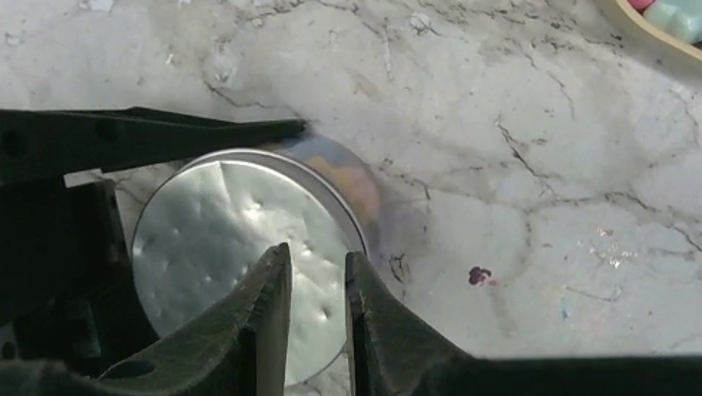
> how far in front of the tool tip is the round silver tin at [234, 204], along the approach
Still 3.2cm.
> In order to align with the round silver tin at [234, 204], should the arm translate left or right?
Left, that's it.
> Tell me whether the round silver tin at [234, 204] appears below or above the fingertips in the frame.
In the frame, the round silver tin at [234, 204] is above the fingertips.
